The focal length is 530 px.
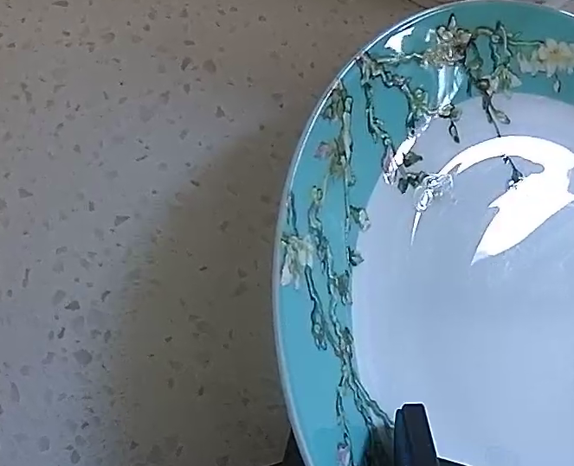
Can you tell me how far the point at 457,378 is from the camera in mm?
142

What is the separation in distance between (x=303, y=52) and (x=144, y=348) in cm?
12.3

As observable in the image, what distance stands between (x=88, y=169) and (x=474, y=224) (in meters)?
0.124

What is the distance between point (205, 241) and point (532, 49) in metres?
0.123

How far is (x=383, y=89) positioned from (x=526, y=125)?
0.058 meters

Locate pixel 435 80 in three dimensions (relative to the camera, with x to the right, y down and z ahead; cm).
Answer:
(4.4, -4.7, 15.2)

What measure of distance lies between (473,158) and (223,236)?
8.2 centimetres

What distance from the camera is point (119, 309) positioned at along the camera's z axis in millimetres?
150

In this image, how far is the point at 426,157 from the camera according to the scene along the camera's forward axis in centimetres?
15.7

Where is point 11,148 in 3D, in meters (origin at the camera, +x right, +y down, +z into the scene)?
(-0.093, -0.031, 0.160)

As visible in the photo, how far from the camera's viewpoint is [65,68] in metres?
0.173

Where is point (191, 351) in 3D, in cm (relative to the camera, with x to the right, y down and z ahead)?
(-2.8, 3.4, 15.0)

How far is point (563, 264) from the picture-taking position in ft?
0.517

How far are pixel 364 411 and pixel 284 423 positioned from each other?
0.035 metres

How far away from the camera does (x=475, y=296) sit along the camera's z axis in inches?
5.96

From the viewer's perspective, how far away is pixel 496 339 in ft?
0.488

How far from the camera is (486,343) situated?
0.148 m

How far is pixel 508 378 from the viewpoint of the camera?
145 millimetres
